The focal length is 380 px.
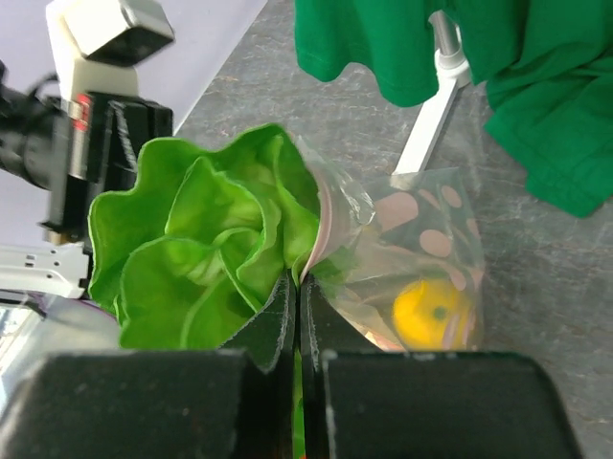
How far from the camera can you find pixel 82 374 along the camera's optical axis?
0.109 feet

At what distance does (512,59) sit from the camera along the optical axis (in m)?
0.361

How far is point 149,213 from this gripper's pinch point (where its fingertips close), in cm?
8.2

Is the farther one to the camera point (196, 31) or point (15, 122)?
point (196, 31)

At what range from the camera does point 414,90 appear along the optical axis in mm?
283

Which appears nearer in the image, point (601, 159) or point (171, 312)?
point (171, 312)

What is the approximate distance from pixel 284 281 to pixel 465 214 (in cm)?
36.4

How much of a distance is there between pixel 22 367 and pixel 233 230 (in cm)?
88.6

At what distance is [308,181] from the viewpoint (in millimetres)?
157

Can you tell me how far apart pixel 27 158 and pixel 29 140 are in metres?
0.012

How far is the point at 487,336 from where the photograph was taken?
1.290 feet

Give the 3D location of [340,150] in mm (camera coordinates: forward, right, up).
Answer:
(558, 53, 119)

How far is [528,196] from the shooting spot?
0.416 meters

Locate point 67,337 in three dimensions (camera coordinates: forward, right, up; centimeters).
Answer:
(73.9, -47.3, -21.3)

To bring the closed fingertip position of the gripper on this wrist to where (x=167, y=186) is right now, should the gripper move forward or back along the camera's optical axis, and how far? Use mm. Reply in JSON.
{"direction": "forward", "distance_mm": 24}

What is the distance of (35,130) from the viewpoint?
0.764ft

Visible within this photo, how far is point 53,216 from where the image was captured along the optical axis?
226 millimetres

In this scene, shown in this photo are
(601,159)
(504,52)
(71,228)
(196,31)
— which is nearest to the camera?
(71,228)

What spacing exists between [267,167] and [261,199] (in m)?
0.018

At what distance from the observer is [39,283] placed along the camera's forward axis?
48.0 centimetres

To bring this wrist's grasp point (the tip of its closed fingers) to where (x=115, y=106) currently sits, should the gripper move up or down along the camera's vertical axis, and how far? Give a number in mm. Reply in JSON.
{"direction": "up", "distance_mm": 91}

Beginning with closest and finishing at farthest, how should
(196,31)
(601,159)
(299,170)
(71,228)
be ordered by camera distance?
(299,170) → (71,228) → (601,159) → (196,31)

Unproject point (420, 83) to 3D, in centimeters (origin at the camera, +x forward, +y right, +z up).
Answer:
(28.2, 8.8, 11.1)

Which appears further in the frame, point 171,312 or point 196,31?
point 196,31

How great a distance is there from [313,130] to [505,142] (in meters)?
0.279

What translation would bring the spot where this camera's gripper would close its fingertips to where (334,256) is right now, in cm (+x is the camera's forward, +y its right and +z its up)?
(-0.4, 1.3, 1.1)

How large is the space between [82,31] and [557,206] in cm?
44.3
